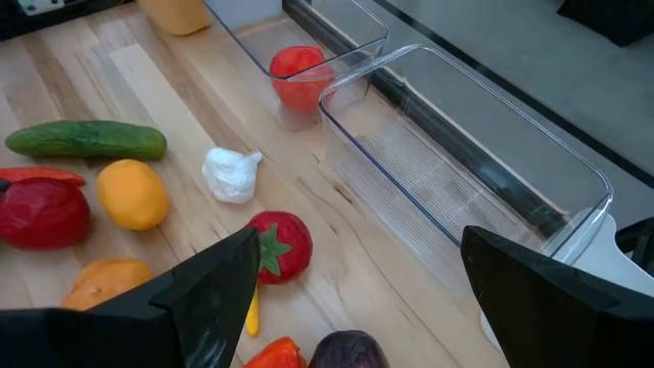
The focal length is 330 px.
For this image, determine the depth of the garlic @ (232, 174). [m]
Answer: Approximately 0.328 metres
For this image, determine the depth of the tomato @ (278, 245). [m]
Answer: Approximately 0.275 metres
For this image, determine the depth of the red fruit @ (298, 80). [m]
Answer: Approximately 0.329 metres
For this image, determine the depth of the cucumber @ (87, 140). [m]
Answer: Approximately 0.355 metres
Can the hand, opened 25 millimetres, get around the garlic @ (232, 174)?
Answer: No
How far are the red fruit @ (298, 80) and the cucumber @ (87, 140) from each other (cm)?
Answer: Approximately 24.0 centimetres
